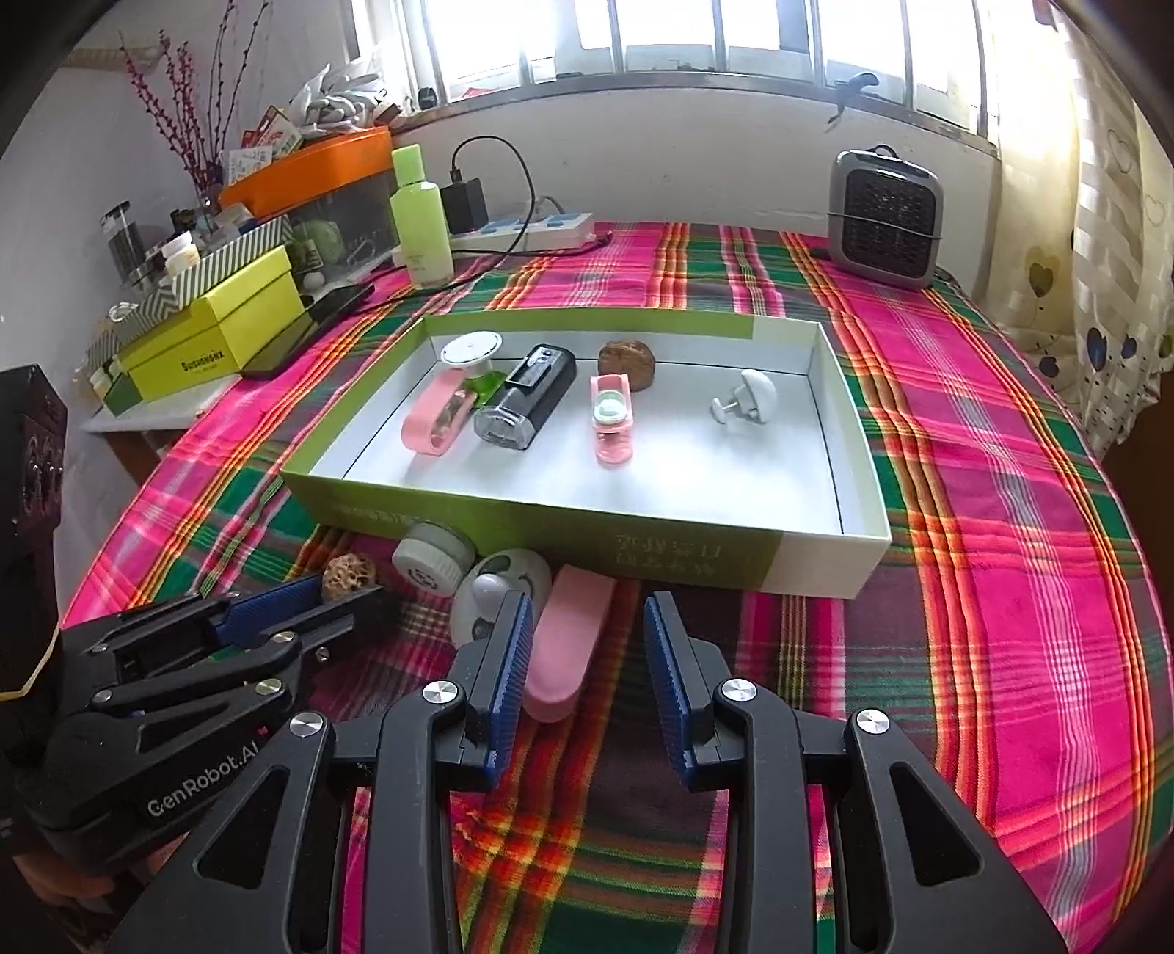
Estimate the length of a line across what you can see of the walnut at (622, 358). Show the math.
Real size ~ 3.0 cm
Edge pixels: (601, 348), (654, 375)
Apparent size = sqrt((654 - 601)**2 + (375 - 348)**2) = 59 px
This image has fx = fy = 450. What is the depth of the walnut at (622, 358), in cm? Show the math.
Distance from the camera = focal length * real size / apparent size = 450 * 3.0 / 59 = 22.9 cm
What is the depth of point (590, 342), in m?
0.25
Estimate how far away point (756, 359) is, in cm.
23.4
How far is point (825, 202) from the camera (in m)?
0.47
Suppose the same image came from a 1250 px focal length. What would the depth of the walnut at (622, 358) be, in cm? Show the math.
Distance from the camera = focal length * real size / apparent size = 1250 * 3.0 / 59 = 63.6 cm
